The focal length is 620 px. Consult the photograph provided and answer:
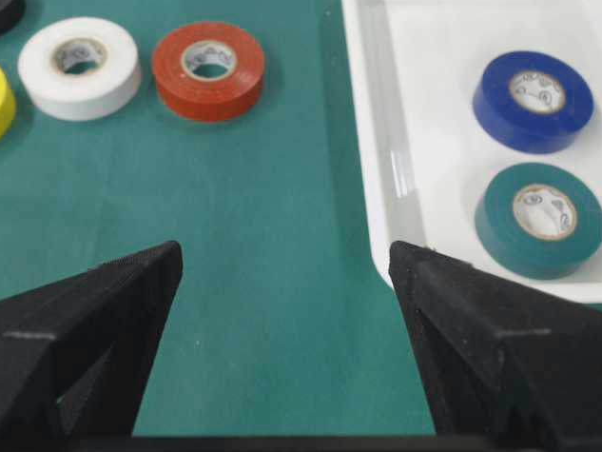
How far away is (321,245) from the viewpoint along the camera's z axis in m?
0.362

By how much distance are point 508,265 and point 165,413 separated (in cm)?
20.4

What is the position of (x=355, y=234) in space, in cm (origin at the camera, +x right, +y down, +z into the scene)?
(3.2, 0.5, 36.6)

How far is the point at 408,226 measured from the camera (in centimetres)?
36.9

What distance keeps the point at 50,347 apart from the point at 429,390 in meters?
0.075

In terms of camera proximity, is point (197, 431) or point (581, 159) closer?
point (197, 431)

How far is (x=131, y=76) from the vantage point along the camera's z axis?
0.402 m

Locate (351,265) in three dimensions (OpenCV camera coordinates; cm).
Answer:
(2.9, 2.2, 35.6)

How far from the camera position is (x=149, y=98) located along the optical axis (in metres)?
0.413

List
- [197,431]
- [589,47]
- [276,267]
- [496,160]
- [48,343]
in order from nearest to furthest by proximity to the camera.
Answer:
1. [48,343]
2. [197,431]
3. [276,267]
4. [496,160]
5. [589,47]

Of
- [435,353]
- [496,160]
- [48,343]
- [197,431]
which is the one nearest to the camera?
[48,343]

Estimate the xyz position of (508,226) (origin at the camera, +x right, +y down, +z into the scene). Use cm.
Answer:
(11.7, 0.1, 35.0)

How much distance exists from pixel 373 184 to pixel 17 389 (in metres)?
0.271

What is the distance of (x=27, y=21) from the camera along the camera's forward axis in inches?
17.47

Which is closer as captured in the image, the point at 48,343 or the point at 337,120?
the point at 48,343

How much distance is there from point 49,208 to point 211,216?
3.77 inches

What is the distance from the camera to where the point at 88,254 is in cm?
35.1

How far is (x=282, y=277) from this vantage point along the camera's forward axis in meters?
0.350

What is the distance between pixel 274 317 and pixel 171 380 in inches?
2.49

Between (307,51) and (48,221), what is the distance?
0.692 ft

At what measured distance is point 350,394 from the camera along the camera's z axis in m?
0.317

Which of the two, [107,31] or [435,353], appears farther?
[107,31]

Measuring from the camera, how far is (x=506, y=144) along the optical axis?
0.402m
